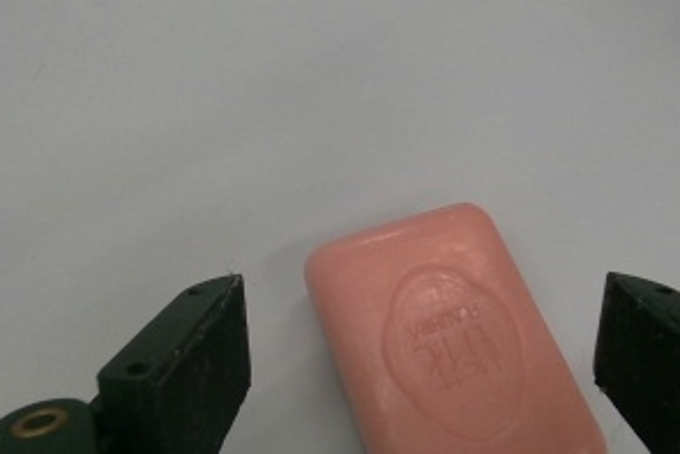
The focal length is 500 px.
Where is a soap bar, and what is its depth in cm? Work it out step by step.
Location: (485, 443)
Edge pixels: (357, 409), (547, 327)
Apparent span = √((547 − 357)² + (409 − 327)²) = 207 px
Actual span ≈ 5.2 cm
Depth = focal length × actual span / apparent span = 500 × 5.2 / 207 = 12.6 cm
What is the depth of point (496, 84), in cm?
18.9
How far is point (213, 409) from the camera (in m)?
0.080
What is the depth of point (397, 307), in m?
0.125
